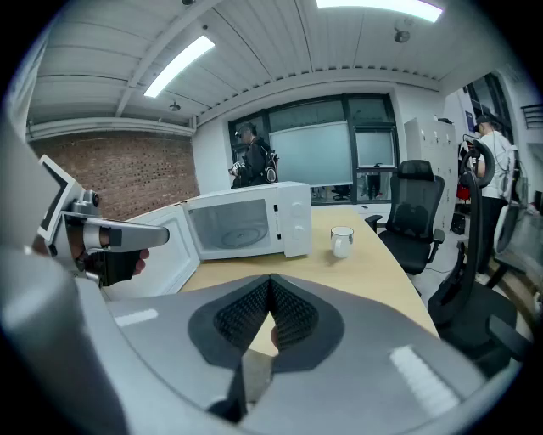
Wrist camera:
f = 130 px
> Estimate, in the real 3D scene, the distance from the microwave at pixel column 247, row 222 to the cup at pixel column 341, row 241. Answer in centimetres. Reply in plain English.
Taking depth into account, the microwave at pixel column 247, row 222 and the cup at pixel column 341, row 241 are 47.3 cm apart.
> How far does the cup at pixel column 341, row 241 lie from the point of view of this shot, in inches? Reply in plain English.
The cup at pixel column 341, row 241 sits 14.7 in from the camera.
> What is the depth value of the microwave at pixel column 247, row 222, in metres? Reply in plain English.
The microwave at pixel column 247, row 222 sits 0.685 m from the camera.
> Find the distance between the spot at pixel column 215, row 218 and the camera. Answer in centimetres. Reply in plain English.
The spot at pixel column 215, row 218 lies at roughly 65.5 cm from the camera.
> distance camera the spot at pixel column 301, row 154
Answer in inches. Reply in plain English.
The spot at pixel column 301, row 154 sits 94.4 in from the camera.
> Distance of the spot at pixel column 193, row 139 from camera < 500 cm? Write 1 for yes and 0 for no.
1
